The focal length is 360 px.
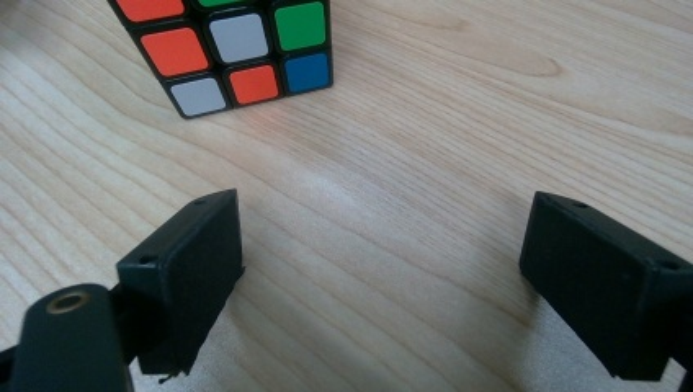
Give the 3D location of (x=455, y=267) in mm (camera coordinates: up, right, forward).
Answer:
(-20, 31, 100)

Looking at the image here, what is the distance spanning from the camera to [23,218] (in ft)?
0.354

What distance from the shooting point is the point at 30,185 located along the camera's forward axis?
113mm

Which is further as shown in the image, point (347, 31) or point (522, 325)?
point (347, 31)

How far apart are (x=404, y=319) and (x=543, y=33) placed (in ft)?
0.429

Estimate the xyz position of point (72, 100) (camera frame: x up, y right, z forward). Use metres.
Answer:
(0.035, -0.101, 0.130)

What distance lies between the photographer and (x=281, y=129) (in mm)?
123

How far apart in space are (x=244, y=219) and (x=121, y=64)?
88 mm

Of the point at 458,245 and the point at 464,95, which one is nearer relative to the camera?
the point at 458,245

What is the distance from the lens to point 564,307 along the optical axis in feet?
0.248

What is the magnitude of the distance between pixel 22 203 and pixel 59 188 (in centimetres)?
1.1

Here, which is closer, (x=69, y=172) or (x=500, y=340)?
(x=500, y=340)

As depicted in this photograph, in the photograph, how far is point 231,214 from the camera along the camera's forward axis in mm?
80

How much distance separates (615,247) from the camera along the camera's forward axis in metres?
0.063

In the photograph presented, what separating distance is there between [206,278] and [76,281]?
5.7cm

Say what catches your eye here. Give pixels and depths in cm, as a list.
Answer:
- multicoloured puzzle cube (232,51): 10.6 cm

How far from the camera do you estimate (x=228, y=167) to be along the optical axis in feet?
0.380

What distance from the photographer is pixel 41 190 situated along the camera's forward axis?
0.369 ft
